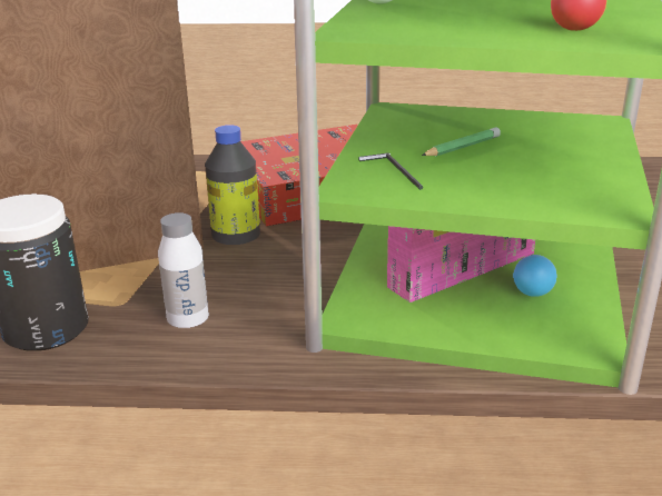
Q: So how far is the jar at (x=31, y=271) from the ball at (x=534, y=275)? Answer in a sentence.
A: In the real scene, the jar at (x=31, y=271) and the ball at (x=534, y=275) are separated by 485 millimetres, point to point.
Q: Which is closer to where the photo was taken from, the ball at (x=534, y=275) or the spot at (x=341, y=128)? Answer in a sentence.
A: Measured from the camera, the closer of the ball at (x=534, y=275) and the spot at (x=341, y=128) is the ball at (x=534, y=275).
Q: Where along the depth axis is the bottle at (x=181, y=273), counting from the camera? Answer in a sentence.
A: The camera sees the bottle at (x=181, y=273) at a depth of 774 millimetres.
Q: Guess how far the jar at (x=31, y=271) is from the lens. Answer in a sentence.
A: The distance from the camera to the jar at (x=31, y=271) is 725 millimetres.
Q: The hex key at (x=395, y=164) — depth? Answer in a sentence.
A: In this image, the depth of the hex key at (x=395, y=164) is roughly 760 millimetres.
